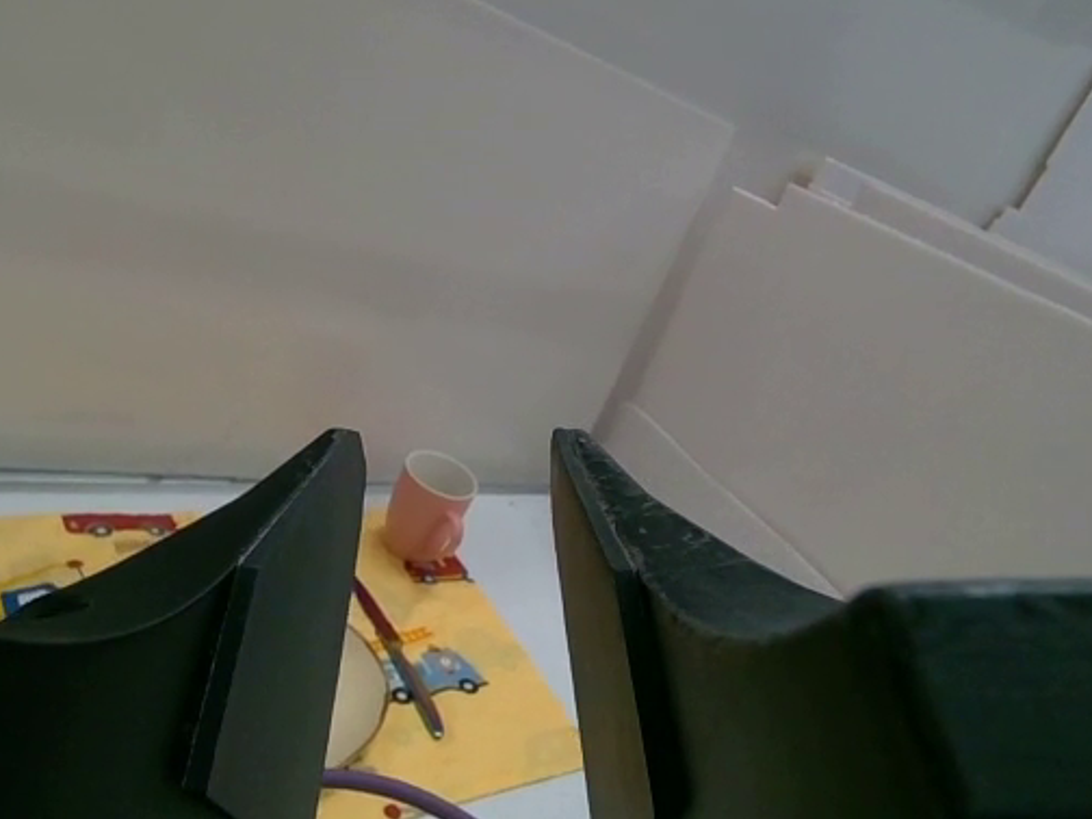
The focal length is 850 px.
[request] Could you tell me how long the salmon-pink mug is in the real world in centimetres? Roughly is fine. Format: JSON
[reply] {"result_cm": 12}
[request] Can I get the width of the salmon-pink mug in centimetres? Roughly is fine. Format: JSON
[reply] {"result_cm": 8}
